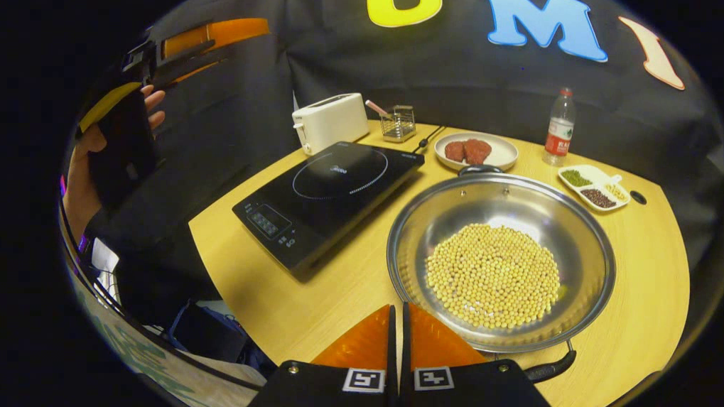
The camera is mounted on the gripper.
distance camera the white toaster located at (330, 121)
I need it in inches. 22.2
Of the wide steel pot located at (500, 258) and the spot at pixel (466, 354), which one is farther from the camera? wide steel pot located at (500, 258)
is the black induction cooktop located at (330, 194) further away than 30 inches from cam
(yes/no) No.
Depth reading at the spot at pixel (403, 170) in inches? 15.4
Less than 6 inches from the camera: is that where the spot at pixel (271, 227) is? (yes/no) No.
